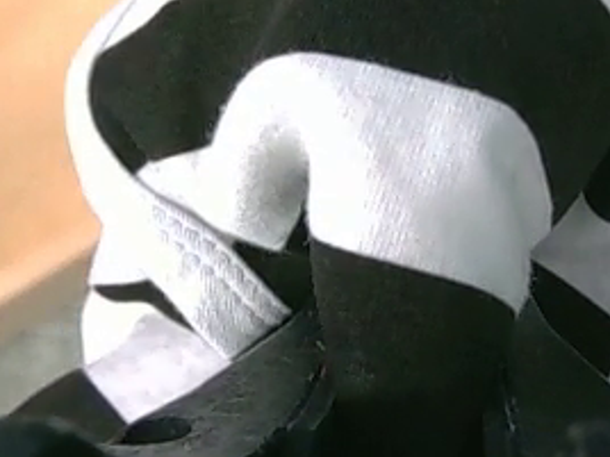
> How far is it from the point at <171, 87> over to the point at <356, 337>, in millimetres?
44 millimetres
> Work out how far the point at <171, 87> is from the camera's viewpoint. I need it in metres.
0.118 metres
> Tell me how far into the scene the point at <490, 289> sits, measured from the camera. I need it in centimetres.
9.5 centimetres
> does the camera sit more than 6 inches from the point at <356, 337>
no
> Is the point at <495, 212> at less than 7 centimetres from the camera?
no
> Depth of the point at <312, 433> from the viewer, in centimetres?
7.5 centimetres
